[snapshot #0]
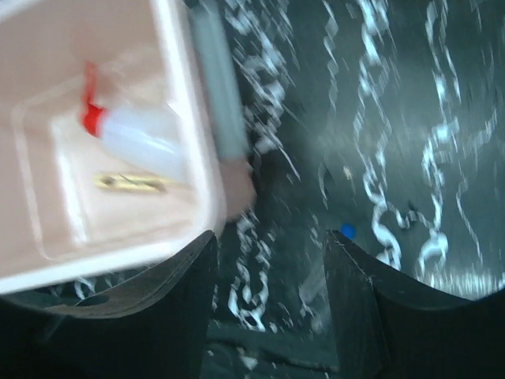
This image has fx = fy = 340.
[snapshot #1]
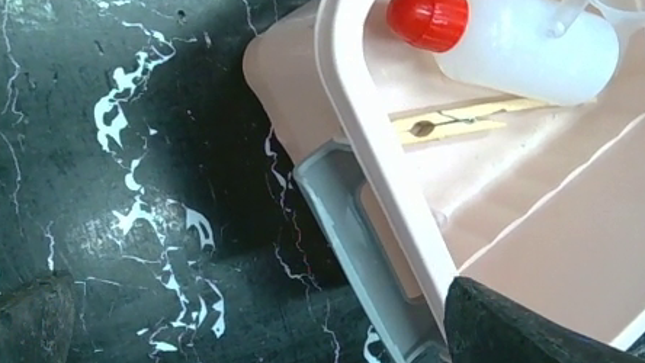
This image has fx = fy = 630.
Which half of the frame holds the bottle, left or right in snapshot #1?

right

